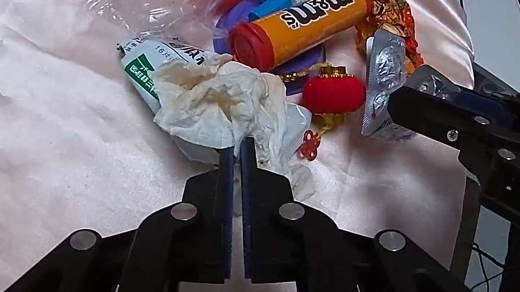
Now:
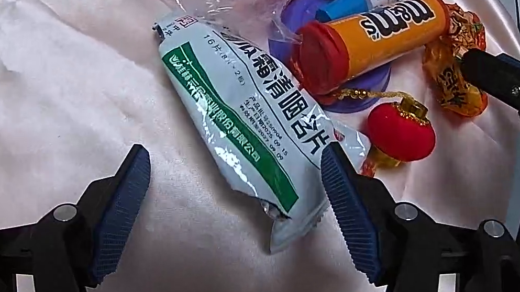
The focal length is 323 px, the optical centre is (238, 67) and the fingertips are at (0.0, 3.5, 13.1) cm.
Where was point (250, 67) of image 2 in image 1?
[194, 66]
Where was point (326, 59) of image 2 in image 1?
[254, 51]
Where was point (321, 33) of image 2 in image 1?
[247, 31]
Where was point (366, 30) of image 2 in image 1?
[286, 22]
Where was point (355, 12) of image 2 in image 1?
[278, 9]
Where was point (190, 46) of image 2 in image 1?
[145, 57]
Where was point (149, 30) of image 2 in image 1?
[114, 49]
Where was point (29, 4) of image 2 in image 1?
[13, 41]
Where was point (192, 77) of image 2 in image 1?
[149, 79]
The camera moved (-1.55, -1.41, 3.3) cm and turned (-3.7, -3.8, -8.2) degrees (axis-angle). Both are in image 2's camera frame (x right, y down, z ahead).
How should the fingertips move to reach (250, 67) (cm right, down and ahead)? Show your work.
Same point in image 1: (194, 66)
Lens distortion: small
Corrected for the turn = (194, 66) rotated by (3.7, 3.8, 8.2) degrees = (218, 41)
Shift in x = 218 - 250 = -32 px
Pixels from centre = 218 - 238 = -20 px
Depth = (focal length * move right - pixels from centre * move ahead) / shift = (323 * (-1.55) - (-20) * 3.3) / (-32) = (-500.65 - (-66)) / (-32) = -434.65 / (-32) = 13.6 cm
Right of the camera = (x - centre x) * depth / focal length = (250 - 238) * 13.6 / 323 = 0.5 cm
Down from the camera = (y - centre y) * depth / focal length = (67 - 67) * 13.6 / 323 = 0.0 cm
From the fingertips = (right, down, depth) - fingertips = (0.5, 0.0, 13.6) - (0.0, 3.5, 13.1) = (0.5, -3.5, 0.5) cm
If I closed now, would that point be between the fingertips? no
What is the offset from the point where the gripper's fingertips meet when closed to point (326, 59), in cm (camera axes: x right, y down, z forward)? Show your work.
Same point in image 1: (254, 51)
Lens distortion: small
Corrected for the turn = (254, 51) rotated by (3.7, 3.8, 8.2) degrees = (279, 34)
Shift in x = 279 - 326 = -47 px
Pixels from centre = 279 - 238 = 41 px
Depth = (focal length * move right - pixels from centre * move ahead) / shift = (323 * (-1.55) - 41 * 3.3) / (-47) = (-500.65 - 135.3) / (-47) = -635.95 / (-47) = 13.5 cm
Right of the camera = (x - centre x) * depth / focal length = (326 - 238) * 13.5 / 323 = 3.7 cm
Down from the camera = (y - centre y) * depth / focal length = (59 - 67) * 13.5 / 323 = -0.3 cm
From the fingertips = (right, down, depth) - fingertips = (3.7, -0.3, 13.5) - (0.0, 3.5, 13.1) = (3.7, -3.8, 0.4) cm
If I closed now, would that point be between the fingertips? no
